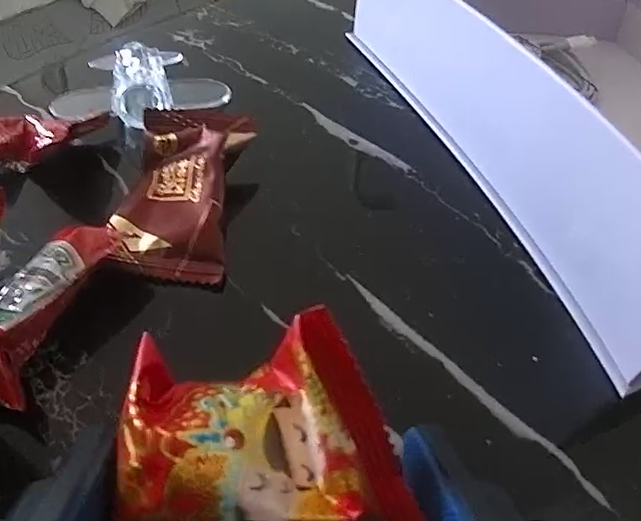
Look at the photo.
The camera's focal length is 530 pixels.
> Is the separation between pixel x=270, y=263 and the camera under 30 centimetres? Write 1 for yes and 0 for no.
1
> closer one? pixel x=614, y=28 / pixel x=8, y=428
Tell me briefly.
Pixel x=8, y=428 is closer to the camera.
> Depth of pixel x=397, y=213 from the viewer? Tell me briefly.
18.2 centimetres.
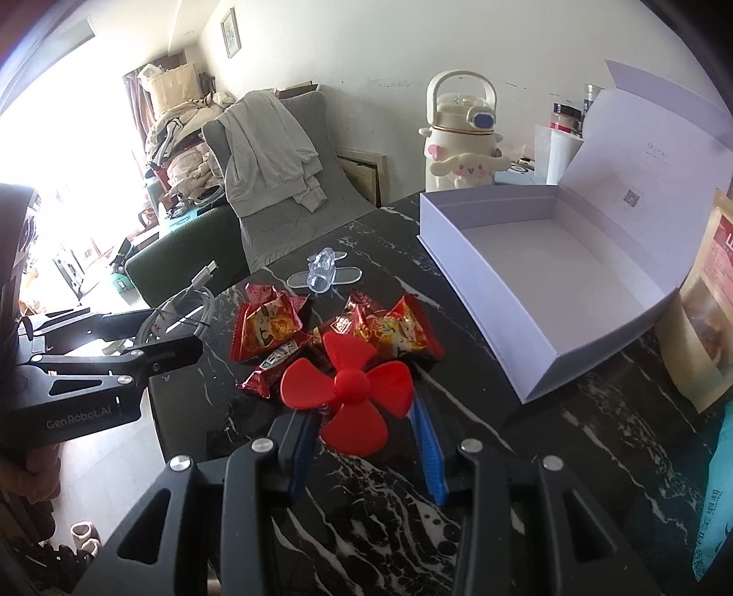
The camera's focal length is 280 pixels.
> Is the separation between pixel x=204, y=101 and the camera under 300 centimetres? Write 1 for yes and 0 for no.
1
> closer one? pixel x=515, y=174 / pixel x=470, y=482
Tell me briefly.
Pixel x=470, y=482 is closer to the camera.
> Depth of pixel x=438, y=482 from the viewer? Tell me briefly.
6.6 centimetres.
